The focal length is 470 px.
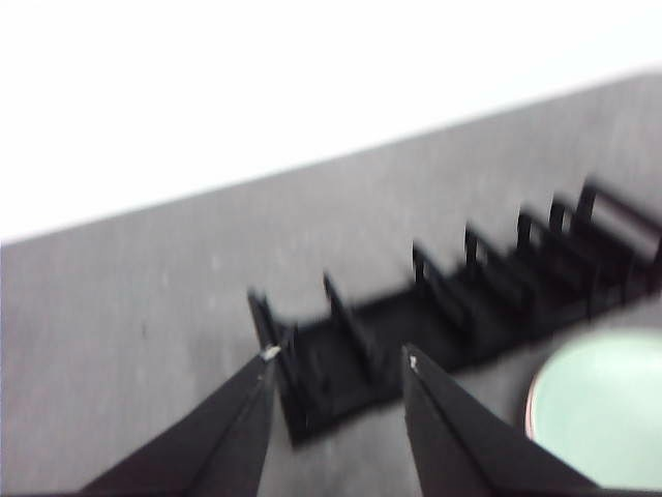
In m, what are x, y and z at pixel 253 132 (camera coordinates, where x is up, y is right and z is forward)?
(0.184, -0.134, 0.740)

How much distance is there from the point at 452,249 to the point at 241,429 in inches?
20.41

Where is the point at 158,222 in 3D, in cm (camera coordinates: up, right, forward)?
(4.0, -26.4, 69.2)

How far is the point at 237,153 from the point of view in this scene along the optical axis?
74.9 cm

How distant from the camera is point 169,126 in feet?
2.261

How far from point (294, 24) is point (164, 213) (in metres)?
0.335

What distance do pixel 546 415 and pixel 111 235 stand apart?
1.952 feet

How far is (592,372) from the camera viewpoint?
40.8 centimetres

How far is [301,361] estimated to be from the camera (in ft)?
1.471

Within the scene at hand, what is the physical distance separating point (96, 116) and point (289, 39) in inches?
11.37

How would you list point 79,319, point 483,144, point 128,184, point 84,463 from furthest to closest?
point 483,144, point 128,184, point 79,319, point 84,463

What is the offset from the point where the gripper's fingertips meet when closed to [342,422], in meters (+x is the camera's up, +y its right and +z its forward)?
(-0.120, 0.002, 0.282)

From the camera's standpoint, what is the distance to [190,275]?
588 mm

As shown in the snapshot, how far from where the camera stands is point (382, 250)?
59.5 centimetres

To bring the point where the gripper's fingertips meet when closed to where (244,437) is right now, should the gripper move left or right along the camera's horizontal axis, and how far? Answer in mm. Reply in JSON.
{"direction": "left", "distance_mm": 20}

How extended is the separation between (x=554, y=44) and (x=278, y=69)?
1.680 feet

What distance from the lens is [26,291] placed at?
592mm

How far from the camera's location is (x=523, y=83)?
875 millimetres

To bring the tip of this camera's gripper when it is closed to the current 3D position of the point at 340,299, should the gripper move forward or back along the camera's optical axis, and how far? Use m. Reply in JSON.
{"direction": "forward", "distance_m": 0.298}

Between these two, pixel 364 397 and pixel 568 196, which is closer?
pixel 364 397

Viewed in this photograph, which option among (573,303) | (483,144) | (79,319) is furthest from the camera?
(483,144)

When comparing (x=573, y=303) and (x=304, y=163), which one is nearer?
(x=573, y=303)

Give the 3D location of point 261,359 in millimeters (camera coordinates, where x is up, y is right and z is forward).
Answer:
(-27, -19, 113)

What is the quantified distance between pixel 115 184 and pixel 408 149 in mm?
466

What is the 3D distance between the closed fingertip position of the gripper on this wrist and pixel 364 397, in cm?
30.0

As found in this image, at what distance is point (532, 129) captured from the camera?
807mm
